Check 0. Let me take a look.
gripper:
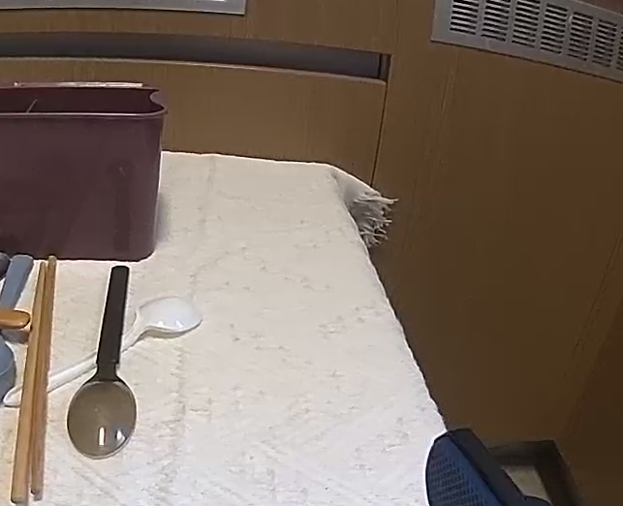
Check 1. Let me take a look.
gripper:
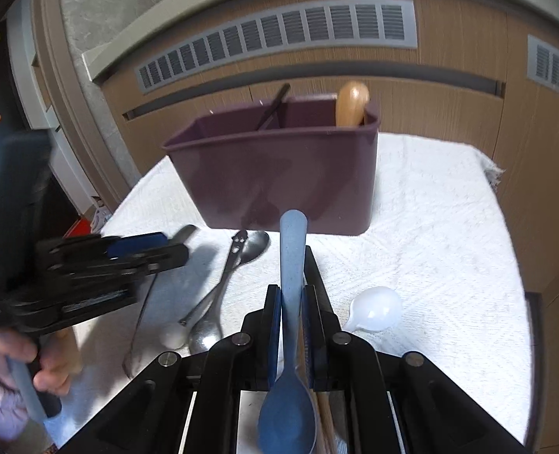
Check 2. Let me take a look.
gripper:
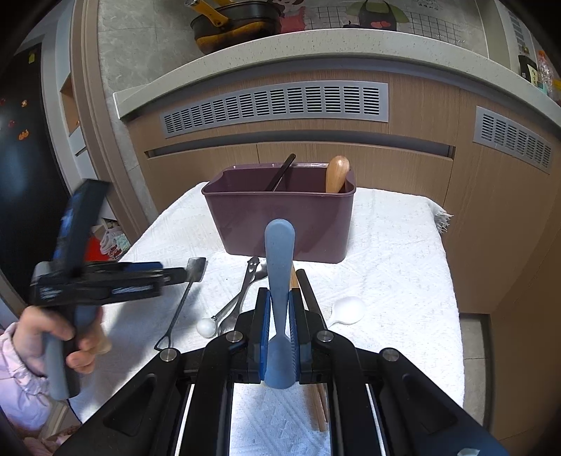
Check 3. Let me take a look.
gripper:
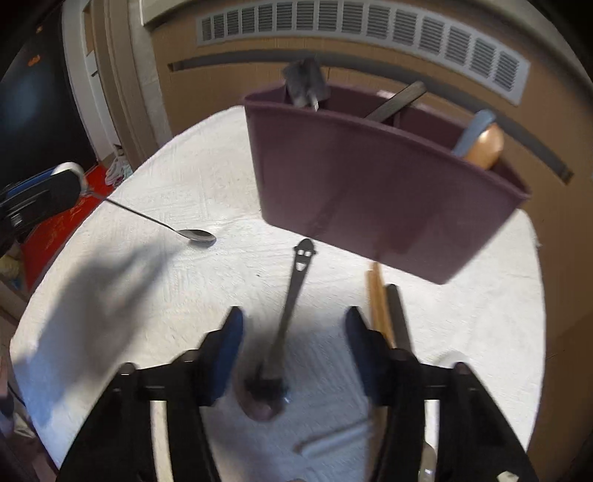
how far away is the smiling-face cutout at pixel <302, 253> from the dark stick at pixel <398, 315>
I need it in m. 0.086
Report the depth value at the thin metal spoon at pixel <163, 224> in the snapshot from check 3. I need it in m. 0.193
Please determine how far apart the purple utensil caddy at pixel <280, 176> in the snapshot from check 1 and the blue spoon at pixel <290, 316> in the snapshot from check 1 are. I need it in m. 0.108
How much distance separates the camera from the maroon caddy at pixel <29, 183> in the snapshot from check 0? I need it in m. 0.350
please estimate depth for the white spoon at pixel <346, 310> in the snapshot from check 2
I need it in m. 0.220
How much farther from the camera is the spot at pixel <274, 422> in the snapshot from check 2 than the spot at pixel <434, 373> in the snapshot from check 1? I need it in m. 0.087
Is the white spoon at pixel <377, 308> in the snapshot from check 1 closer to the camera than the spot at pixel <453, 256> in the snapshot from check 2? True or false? True.
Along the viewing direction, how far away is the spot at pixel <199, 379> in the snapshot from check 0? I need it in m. 0.302
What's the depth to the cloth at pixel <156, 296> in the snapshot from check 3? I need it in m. 0.152
